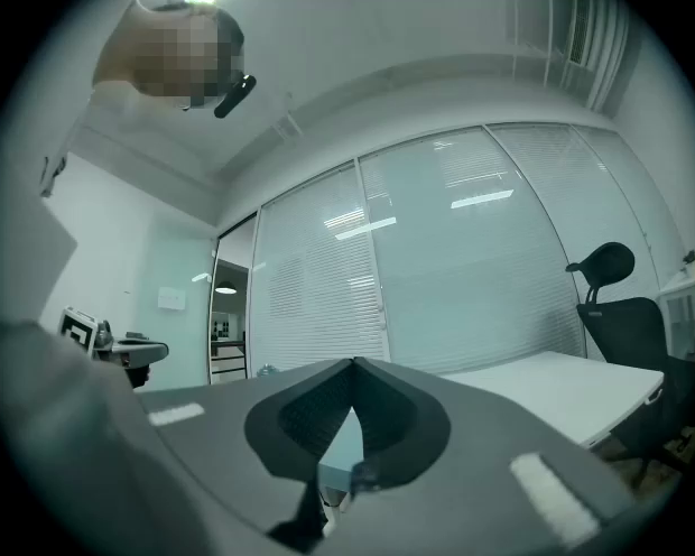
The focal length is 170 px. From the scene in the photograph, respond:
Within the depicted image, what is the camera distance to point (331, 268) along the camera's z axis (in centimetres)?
105.4

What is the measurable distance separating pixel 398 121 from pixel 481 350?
1.730 m

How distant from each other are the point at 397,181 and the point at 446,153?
0.408 metres

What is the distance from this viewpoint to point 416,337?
0.764 meters

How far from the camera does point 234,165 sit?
1.892 meters

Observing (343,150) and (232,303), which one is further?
(232,303)

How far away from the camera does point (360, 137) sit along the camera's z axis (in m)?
1.209

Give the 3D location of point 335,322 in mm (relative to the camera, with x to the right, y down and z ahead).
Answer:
(-68, 255, 957)

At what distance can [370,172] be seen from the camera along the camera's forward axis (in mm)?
1090

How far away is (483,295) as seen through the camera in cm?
66.5

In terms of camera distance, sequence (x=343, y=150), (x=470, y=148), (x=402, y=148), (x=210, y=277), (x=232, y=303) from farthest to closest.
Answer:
(x=232, y=303), (x=210, y=277), (x=343, y=150), (x=402, y=148), (x=470, y=148)

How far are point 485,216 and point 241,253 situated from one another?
2.860 m

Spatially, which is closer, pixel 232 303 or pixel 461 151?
pixel 461 151

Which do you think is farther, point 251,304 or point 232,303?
point 232,303

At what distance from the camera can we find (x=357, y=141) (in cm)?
120.9

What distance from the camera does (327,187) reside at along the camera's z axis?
1246mm

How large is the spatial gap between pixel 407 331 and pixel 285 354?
2.625 ft

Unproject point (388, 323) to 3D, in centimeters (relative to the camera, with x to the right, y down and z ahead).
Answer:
(20.8, 23.2, 83.5)

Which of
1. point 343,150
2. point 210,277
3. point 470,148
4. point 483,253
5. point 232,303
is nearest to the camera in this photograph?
point 483,253

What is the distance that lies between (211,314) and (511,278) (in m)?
2.641

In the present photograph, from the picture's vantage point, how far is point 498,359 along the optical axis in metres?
0.575

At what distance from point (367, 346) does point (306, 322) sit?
1.361ft

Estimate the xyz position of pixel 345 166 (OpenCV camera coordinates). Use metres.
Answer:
(-0.018, -0.893, 1.213)
